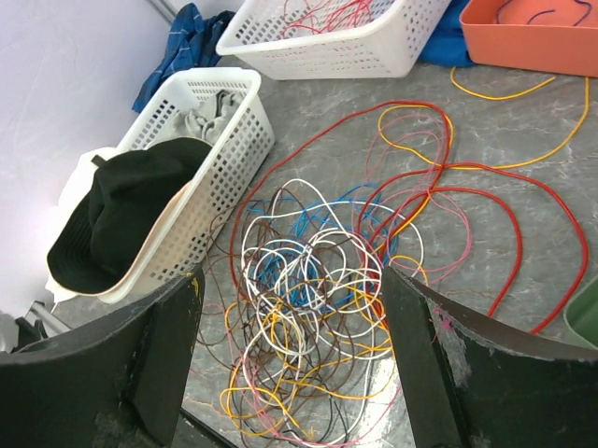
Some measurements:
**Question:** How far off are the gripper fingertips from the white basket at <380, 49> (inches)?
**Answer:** About 13.3 inches.

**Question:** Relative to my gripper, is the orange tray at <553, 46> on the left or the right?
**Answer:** Right.

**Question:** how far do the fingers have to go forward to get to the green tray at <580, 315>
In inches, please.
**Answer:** About 1.5 inches.

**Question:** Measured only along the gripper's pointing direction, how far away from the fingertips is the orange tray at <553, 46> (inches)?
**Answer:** About 10.3 inches.

